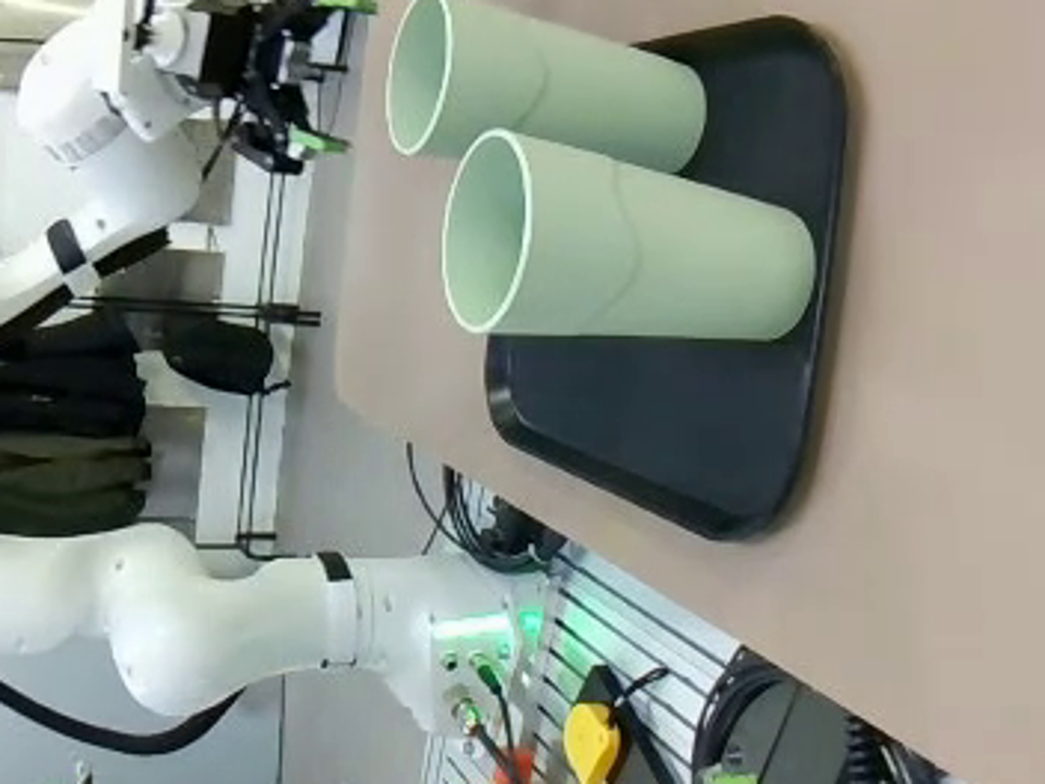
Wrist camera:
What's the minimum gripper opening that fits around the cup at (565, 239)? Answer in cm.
A grasp on the cup at (565, 239) requires a jaw opening of about 7.2 centimetres.

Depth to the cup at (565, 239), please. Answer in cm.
The distance between the lens and the cup at (565, 239) is 41.4 centimetres.

